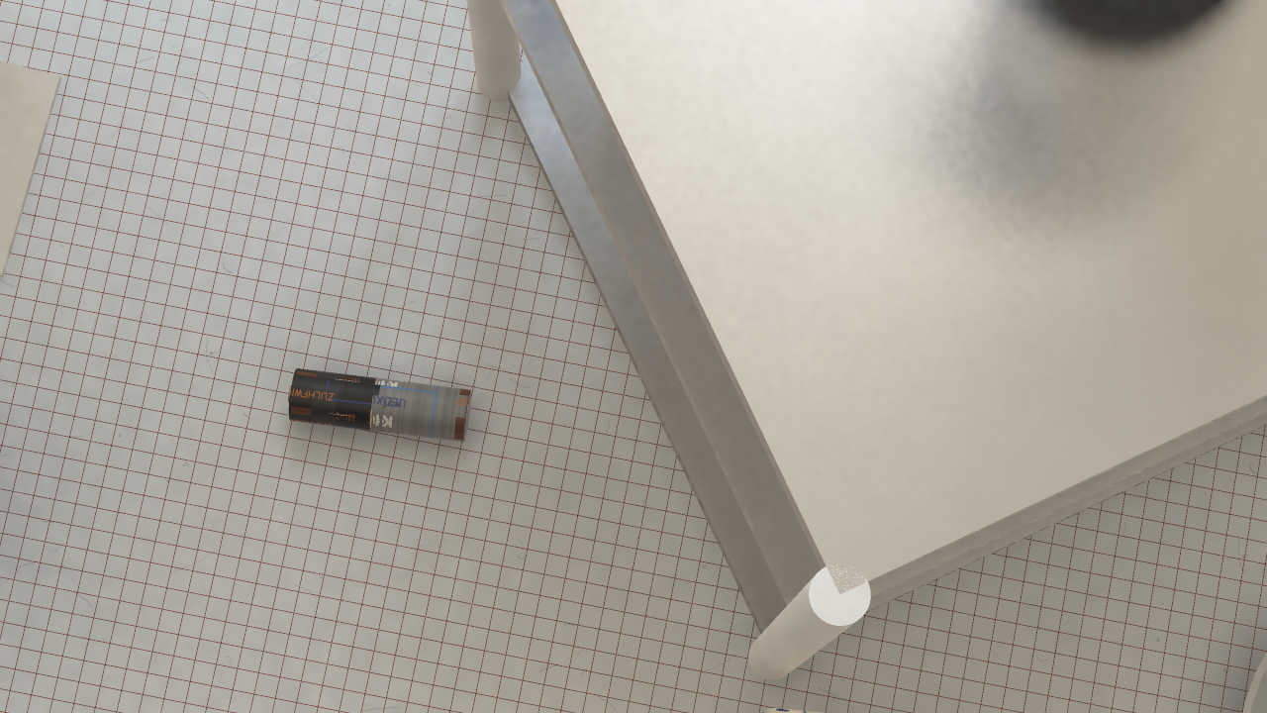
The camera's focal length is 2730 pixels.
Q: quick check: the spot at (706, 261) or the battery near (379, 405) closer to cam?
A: spot at (706, 261)
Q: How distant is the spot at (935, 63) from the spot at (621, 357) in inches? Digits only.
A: 11.7
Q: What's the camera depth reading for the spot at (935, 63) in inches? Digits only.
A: 32.9
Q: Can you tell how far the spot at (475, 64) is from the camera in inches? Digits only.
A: 42.7
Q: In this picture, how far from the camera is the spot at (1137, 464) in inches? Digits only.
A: 37.4
